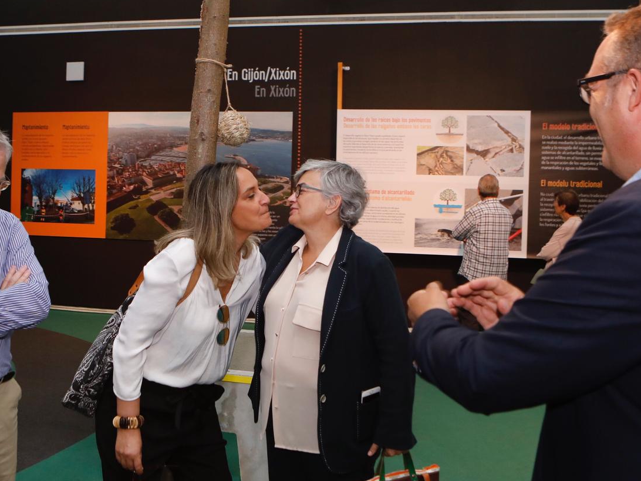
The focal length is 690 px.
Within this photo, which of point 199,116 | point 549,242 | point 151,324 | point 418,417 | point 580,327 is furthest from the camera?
point 549,242

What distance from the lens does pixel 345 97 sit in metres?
8.01

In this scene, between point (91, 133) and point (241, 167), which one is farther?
point (91, 133)

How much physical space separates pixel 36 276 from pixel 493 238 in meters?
5.18

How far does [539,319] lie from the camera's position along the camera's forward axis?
4.04ft

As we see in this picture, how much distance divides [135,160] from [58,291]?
6.55 ft

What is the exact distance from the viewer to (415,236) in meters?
7.80

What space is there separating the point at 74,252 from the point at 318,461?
22.3 feet

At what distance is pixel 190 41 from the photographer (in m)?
8.25

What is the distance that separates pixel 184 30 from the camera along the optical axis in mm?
8284

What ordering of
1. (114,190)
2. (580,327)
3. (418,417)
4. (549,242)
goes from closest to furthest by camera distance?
(580,327) < (418,417) < (549,242) < (114,190)

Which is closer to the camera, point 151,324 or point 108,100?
point 151,324

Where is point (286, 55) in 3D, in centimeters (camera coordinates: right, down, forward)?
(-41, -220, 809)

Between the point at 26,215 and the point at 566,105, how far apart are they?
21.7ft

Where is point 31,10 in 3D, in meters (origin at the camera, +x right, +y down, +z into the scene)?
(-3.82, -3.04, 8.71)

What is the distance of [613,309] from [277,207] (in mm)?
6868

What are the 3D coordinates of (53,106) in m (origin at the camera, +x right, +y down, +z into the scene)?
(-3.43, -1.72, 8.53)

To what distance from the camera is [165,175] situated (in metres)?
8.30

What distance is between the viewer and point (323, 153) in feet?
26.3

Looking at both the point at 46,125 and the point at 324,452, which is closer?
the point at 324,452

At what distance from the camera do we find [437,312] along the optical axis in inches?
56.8

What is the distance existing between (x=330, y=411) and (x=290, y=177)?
5.71 m

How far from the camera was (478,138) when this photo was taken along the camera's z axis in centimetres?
780
